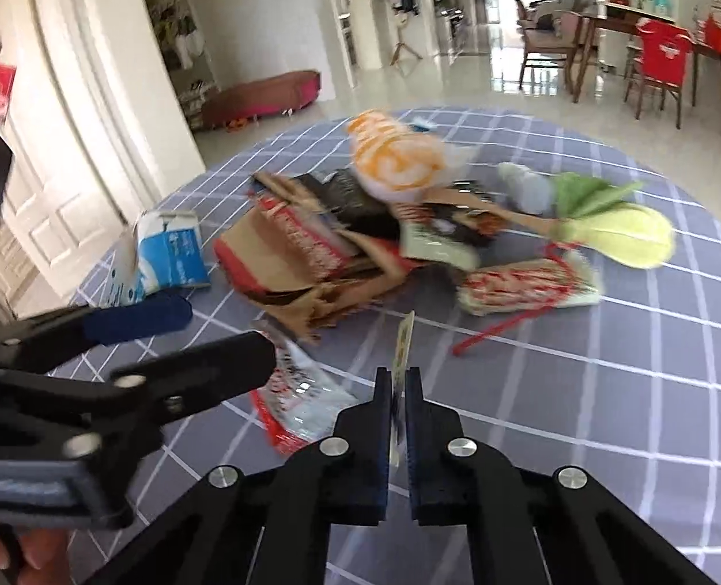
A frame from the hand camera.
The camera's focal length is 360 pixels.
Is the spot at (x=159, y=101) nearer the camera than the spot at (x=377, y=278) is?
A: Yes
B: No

B

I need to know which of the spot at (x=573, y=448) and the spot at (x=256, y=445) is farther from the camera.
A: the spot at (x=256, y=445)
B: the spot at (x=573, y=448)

A

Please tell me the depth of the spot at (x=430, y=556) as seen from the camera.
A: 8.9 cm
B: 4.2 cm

A

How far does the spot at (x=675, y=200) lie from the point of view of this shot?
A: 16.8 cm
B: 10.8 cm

A

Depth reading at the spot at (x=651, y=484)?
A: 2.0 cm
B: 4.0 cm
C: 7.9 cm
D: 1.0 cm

C

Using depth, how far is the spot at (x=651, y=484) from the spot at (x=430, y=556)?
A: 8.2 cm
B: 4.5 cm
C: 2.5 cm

A

